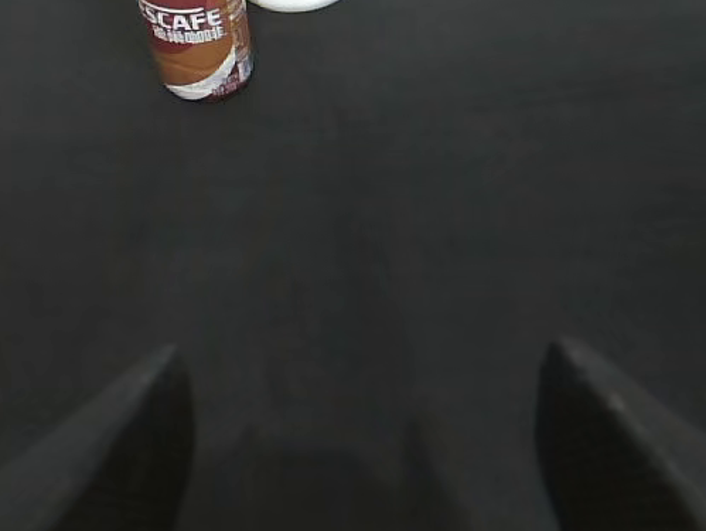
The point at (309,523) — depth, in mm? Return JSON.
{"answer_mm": 265}
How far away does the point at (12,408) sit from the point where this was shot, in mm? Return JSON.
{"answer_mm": 294}
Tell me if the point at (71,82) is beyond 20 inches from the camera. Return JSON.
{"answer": false}
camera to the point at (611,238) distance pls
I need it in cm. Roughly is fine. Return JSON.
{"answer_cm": 33}
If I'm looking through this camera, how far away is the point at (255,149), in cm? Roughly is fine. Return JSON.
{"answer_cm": 37}
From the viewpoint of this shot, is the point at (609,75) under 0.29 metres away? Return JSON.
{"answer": false}
